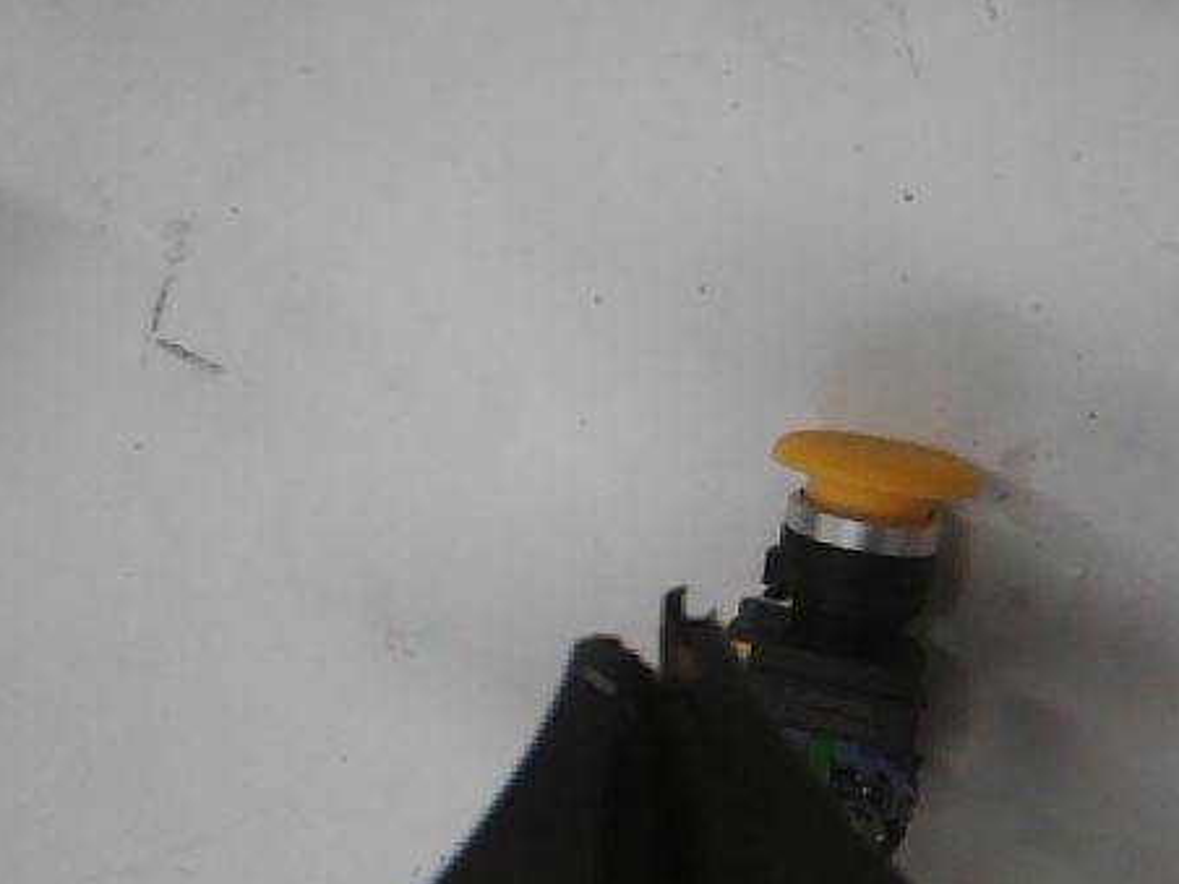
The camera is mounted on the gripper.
Query: Depth to the yellow-capped push-button switch, please.
A) 22.9 centimetres
B) 50.0 centimetres
Result: A
Query: Estimate the physical length of the yellow-capped push-button switch from the picture.
A) 3.3 centimetres
B) 1.9 centimetres
C) 5.7 centimetres
D) 9.8 centimetres
Result: A
